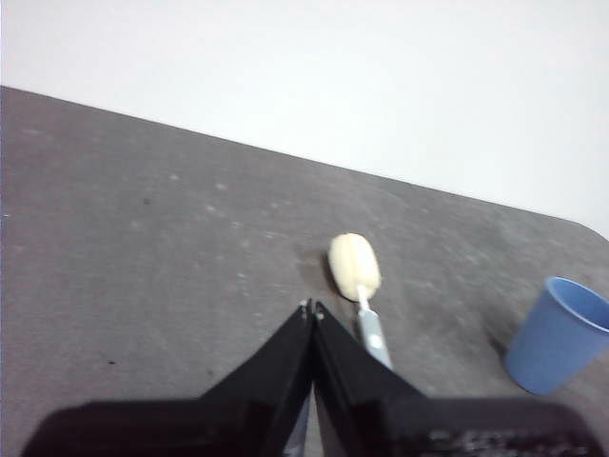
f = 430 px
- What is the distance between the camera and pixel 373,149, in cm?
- 84.8 cm
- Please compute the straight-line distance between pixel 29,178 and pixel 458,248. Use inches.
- 24.0 in
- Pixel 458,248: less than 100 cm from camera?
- Yes
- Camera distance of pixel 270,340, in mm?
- 104 mm
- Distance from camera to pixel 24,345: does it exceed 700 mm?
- No
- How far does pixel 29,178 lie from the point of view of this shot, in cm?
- 47.5 cm
